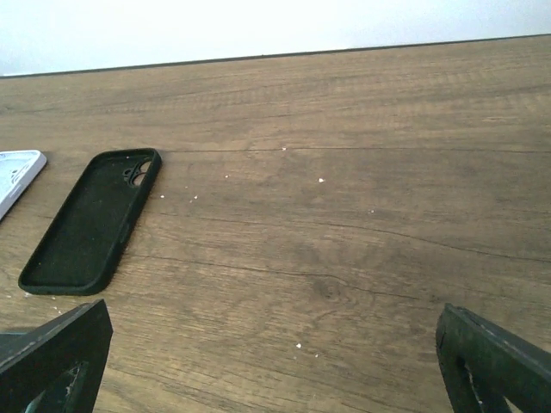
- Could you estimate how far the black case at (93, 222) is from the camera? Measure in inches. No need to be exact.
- 12 in.
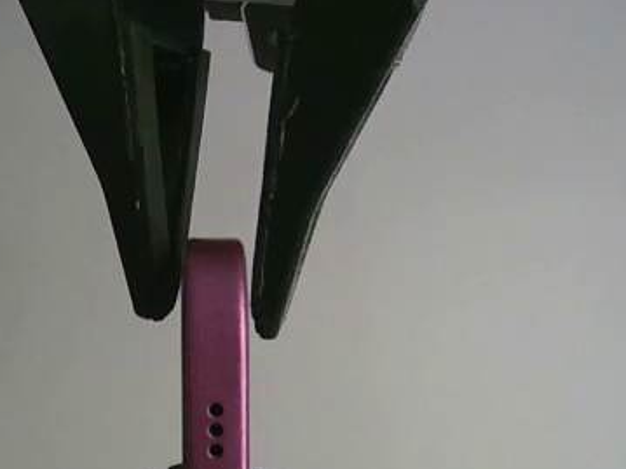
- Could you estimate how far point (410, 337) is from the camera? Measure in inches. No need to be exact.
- 24 in.
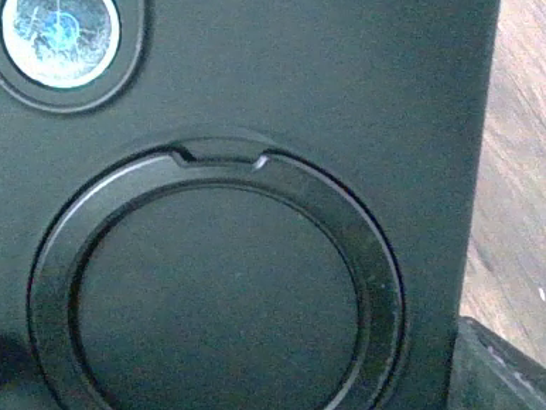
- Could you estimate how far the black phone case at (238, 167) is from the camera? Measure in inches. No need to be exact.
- 3 in.
